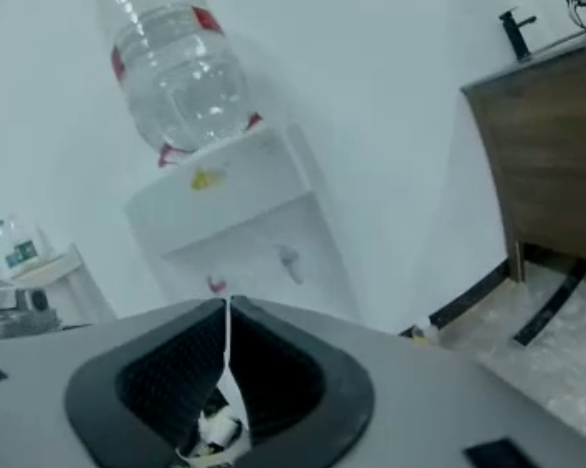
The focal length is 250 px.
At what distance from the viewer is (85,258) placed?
62.3 cm

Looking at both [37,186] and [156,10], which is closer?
[156,10]

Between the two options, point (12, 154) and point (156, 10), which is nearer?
point (156, 10)

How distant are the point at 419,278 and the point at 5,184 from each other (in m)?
1.456

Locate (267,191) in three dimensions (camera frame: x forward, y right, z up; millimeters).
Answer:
(328, -33, 56)

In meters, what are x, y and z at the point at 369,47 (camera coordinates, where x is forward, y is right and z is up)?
(0.607, 0.255, 0.520)

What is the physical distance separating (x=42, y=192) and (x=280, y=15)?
945mm

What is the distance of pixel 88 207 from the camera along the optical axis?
0.584 m

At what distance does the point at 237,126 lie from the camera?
1.313 ft

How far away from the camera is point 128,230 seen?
2.048 ft

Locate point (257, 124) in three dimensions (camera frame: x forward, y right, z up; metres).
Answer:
(0.452, -0.064, 0.211)

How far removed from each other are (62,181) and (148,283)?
1.399 feet

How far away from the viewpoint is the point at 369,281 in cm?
78.9

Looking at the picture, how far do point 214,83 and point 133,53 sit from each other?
0.158 metres

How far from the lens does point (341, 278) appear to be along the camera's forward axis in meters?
0.388

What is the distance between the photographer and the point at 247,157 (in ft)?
1.025

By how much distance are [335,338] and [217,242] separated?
0.962ft

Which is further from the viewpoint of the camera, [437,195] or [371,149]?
[437,195]

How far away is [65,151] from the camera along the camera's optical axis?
0.526m

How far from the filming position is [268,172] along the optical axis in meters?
0.322
